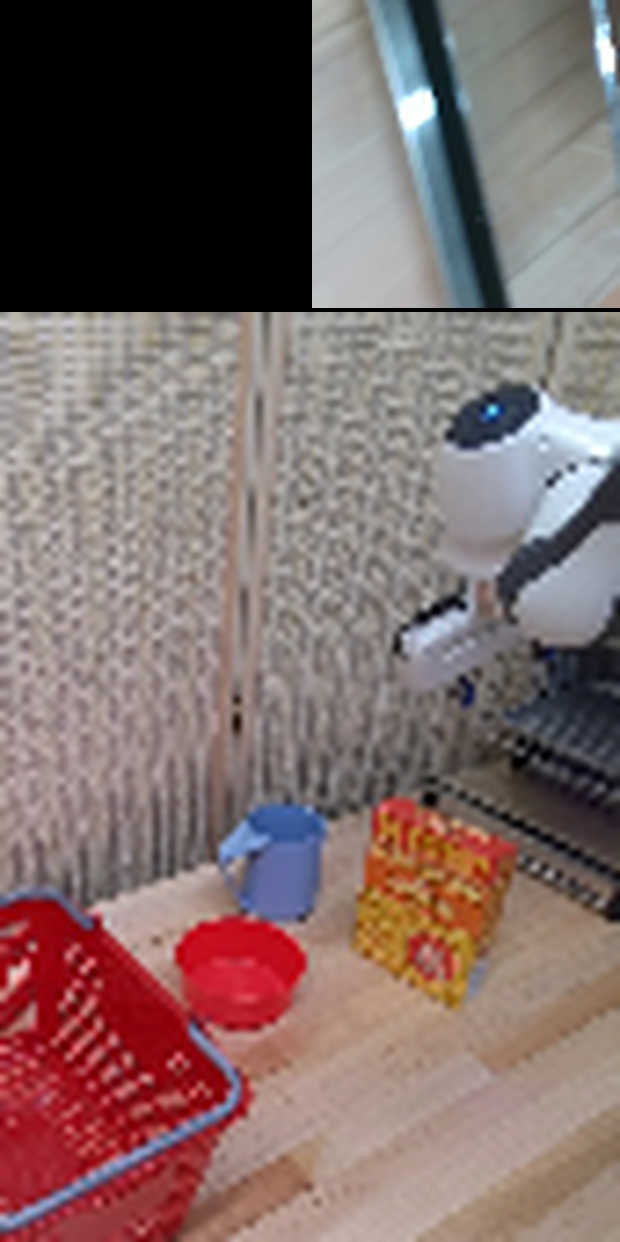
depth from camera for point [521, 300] approx. 34.8 cm
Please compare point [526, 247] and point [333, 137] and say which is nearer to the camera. point [333, 137]
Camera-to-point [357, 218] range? approx. 30.0 cm
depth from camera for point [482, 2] approx. 30.6 cm
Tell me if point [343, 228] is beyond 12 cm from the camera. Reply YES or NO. YES
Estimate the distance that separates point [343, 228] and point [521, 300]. approx. 11.2 cm
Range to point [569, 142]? approx. 34.4 cm
